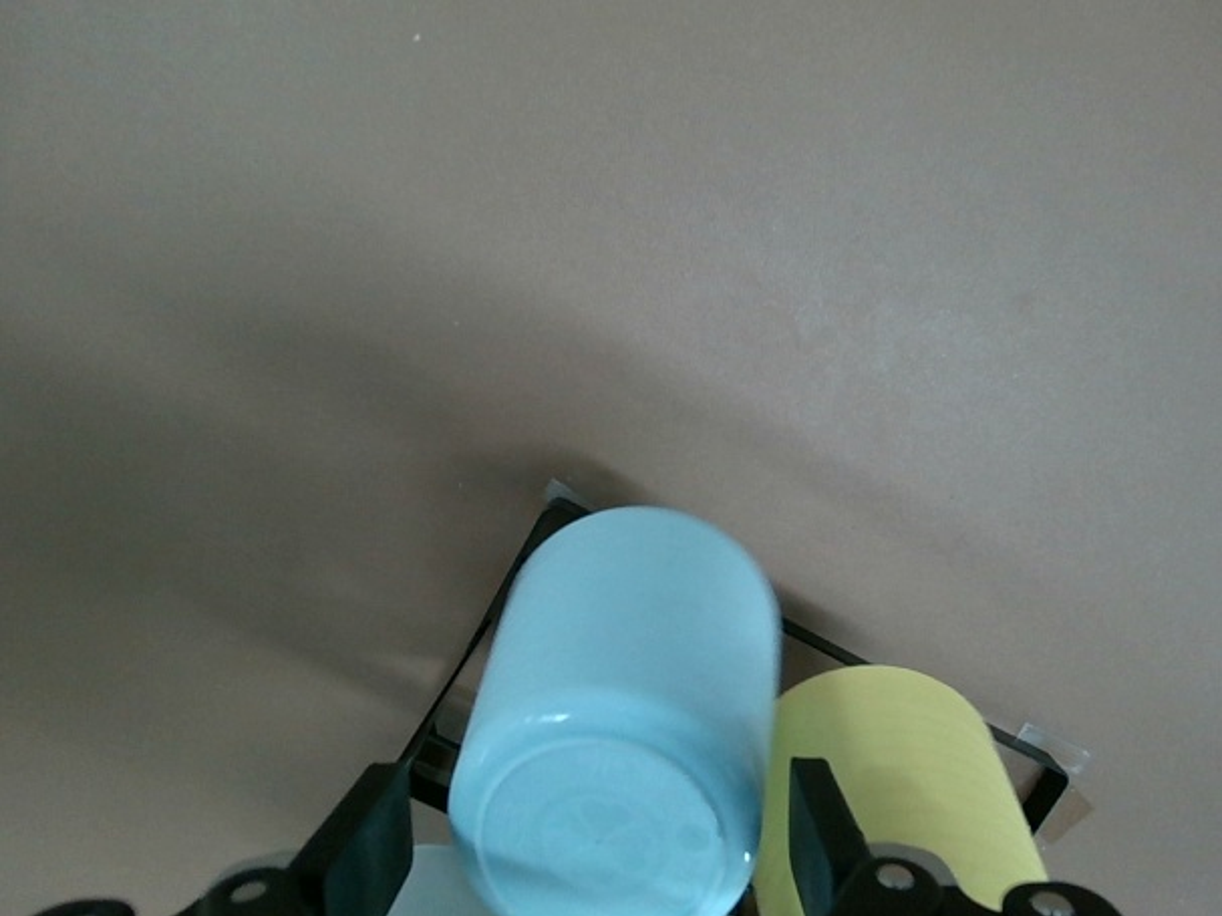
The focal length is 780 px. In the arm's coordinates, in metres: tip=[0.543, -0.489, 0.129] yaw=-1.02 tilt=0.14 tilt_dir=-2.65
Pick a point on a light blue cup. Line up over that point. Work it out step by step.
Light blue cup: at (611, 776)
Where the gripper would land: (601, 786)
Error right in the image ≈ 0.003 m
Error up in the image ≈ 0.013 m
Image right, in the arm's axes = (cos(yaw), sin(yaw)) = (cos(-1.02), sin(-1.02)) = (0.523, -0.852)
Image up, in the arm's axes = (-sin(yaw), cos(yaw)) = (0.852, 0.523)
Move = error right × image right + error up × image up = 0.003 × (0.523, -0.852) + 0.013 × (0.852, 0.523) = (0.013, 0.004) m
New position = tip + move = (0.543, -0.489) + (0.013, 0.004) = (0.556, -0.485) m
Length of the move = √(0.013² + 0.004²) = 0.014 m
Lined up to begin with (within 0.02 m)? 0.014 < 0.02, so yes
